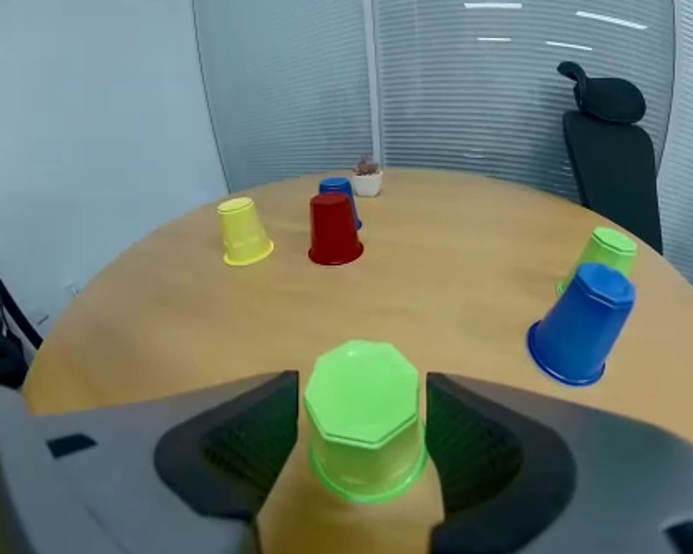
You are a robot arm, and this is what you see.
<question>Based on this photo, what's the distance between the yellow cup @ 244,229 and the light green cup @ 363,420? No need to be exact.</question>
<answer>11in</answer>
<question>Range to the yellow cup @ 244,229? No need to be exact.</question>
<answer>12in</answer>
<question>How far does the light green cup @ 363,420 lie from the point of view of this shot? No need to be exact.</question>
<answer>4in</answer>
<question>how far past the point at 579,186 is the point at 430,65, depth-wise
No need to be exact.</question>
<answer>11in</answer>
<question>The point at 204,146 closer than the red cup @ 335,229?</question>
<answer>Nope</answer>
